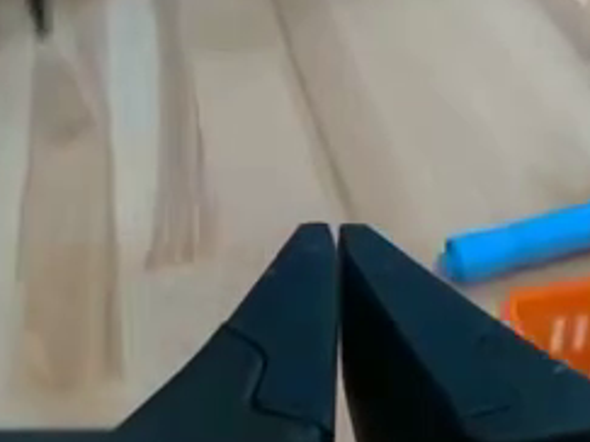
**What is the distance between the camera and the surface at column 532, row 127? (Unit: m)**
0.369 meters

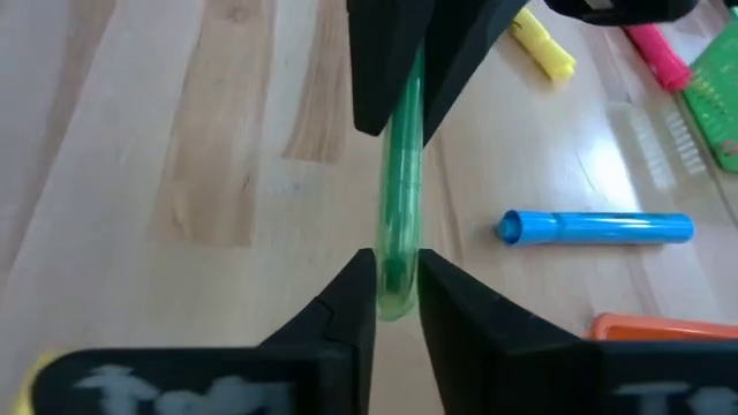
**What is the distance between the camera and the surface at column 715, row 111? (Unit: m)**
0.272 meters

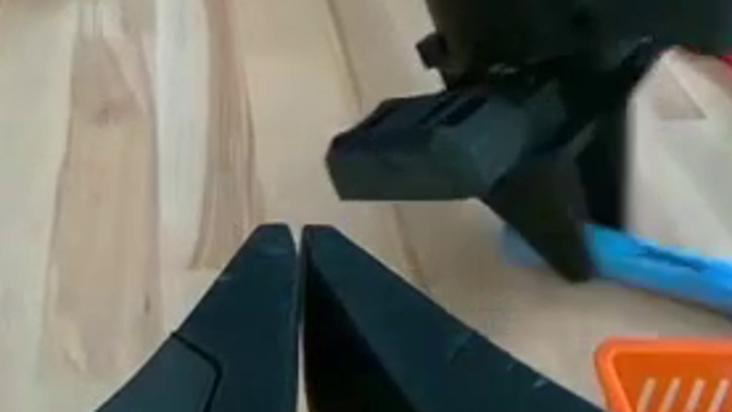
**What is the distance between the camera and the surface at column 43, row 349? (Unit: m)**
0.295 meters

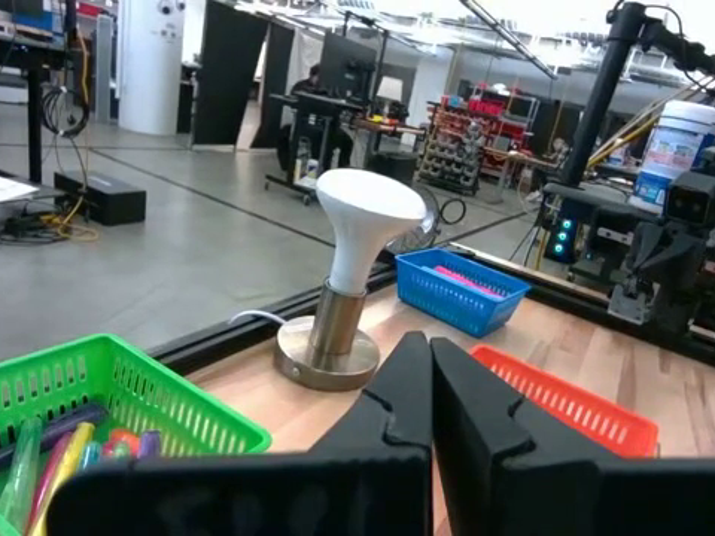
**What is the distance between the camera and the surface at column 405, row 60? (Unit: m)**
3.660 meters

